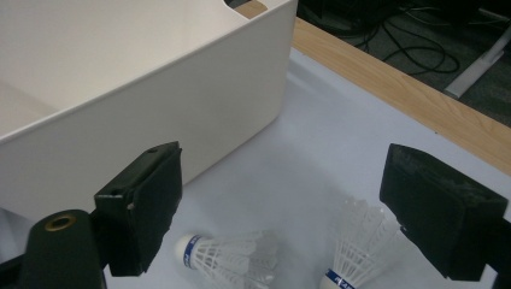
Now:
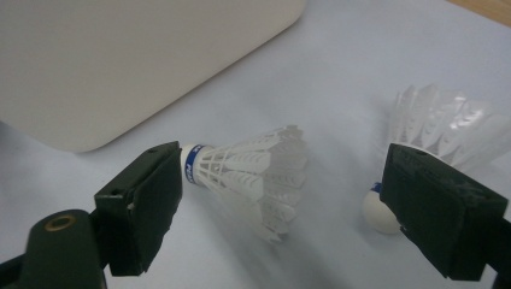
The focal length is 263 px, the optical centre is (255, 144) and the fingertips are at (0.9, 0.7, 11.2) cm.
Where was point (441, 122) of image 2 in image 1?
[370, 229]
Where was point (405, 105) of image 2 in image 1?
[348, 210]
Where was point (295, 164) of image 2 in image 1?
[270, 250]
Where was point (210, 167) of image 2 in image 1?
[204, 256]
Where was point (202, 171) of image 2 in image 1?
[196, 260]
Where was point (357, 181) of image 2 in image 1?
[317, 263]
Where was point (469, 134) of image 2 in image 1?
[387, 241]
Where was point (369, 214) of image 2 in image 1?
out of view
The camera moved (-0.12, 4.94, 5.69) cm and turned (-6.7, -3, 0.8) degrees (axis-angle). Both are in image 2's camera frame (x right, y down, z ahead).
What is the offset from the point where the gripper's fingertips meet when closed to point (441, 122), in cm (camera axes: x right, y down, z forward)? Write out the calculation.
In image 1: (370, 229)
Lens distortion: small
Corrected for the turn = (370, 229) rotated by (6.7, 3, -0.8) degrees = (384, 196)
Shift in y = 196 − 122 = 74 px
Pixels from centre = 196 − 144 = 52 px
Depth = (focal length × move down − pixels from centre × move ahead) ÷ shift = (263 × 4.94 − 52 × 5.69) ÷ 74 = (1299.22 − 295.88) ÷ 74 = 1003.34 ÷ 74 = 13.6 cm
Right of the camera ≈ 9.8 cm
Down from the camera ≈ -1.1 cm
From the fingertips = (right, down, depth) − fingertips = (9.8, -1.1, 13.6) − (0.9, 0.7, 11.2) = (8.9, -1.8, 2.4) cm
If I closed now, would that point be between the fingertips? no
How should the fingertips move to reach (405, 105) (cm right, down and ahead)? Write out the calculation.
In image 1: (348, 210)
Lens distortion: small
Corrected for the turn = (348, 210) rotated by (6.7, 3, -0.8) degrees = (362, 178)
Shift in y = 178 − 105 = 73 px
Pixels from centre = 178 − 144 = 34 px
Depth = (focal length × move down − pixels from centre × move ahead) ÷ shift = (263 × 4.94 − 34 × 5.69) ÷ 73 = (1299.22 − 193.46) ÷ 73 = 1105.76 ÷ 73 = 15.1 cm
Right of the camera = (x − centre x) × depth ÷ focal length = (405 − 255) × 15.1 ÷ 263 = 8.6 cm
Down from the camera = (y − centre y) × depth ÷ focal length = (105 − 144) × 15.1 ÷ 263 = -2.2 cm
From the fingertips = (right, down, depth) − fingertips = (8.6, -2.2, 15.1) − (0.9, 0.7, 11.2) = (7.7, -2.9, 3.9) cm
If I closed now, would that point be between the fingertips? no
